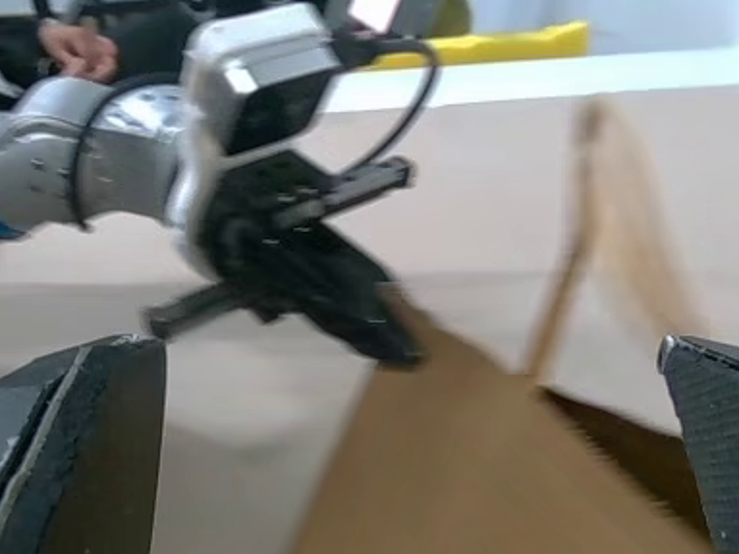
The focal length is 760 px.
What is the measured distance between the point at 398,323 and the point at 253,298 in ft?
0.23

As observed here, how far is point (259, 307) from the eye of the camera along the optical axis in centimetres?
30.2

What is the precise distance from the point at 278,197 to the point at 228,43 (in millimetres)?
68

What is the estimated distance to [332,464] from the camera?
0.27 metres

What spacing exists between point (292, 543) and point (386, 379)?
3.32 inches

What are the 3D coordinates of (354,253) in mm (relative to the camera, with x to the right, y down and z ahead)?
(-6, -9, 287)

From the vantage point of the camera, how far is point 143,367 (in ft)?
0.30

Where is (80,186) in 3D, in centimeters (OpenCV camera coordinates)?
(-13.1, -4.1, 33.8)

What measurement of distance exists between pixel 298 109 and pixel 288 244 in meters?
0.05

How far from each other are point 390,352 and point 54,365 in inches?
6.84

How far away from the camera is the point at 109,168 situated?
33.2 cm

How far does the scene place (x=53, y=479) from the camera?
64 millimetres

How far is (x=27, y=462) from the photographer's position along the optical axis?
0.211 feet

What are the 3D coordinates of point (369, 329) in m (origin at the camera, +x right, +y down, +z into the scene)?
(0.000, 0.017, 0.254)

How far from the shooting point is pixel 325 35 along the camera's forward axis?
0.827 feet

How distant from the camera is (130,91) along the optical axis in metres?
0.33

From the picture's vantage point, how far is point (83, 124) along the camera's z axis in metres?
0.33

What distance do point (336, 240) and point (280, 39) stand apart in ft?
0.26
